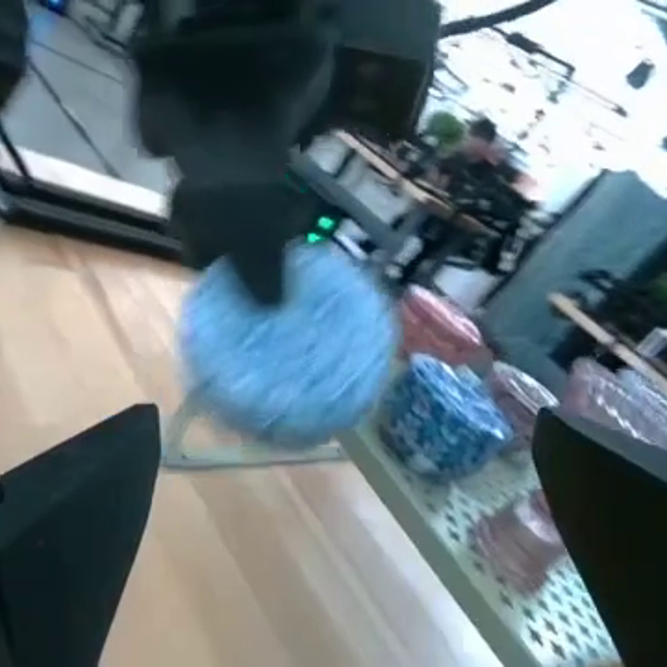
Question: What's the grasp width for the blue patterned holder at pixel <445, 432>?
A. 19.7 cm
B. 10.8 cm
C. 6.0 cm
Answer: C. 6.0 cm

